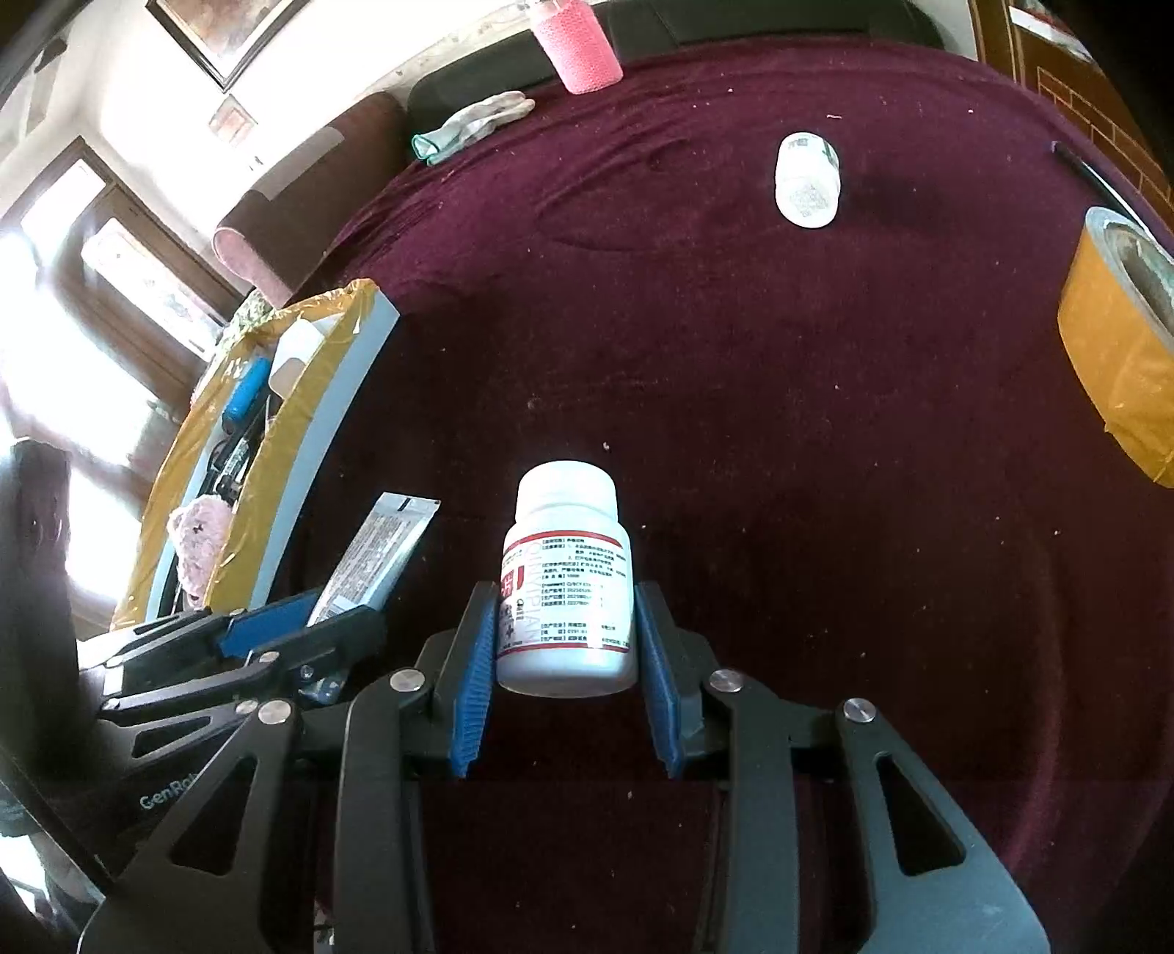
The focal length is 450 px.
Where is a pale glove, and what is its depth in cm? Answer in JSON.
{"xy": [478, 122], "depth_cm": 44.6}
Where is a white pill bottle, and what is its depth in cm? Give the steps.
Position in the image: (565, 579)
Edges: (500, 579), (633, 579)
Apparent size = 633 - 500 = 133 px
True size: about 3.3 cm
Distance = focal length * true size / apparent size = 450 * 3.3 / 133 = 11.2 cm
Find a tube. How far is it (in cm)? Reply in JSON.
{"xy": [378, 551], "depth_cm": 16.9}
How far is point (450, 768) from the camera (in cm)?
6.3
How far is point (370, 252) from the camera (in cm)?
38.3
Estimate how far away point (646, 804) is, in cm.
9.9
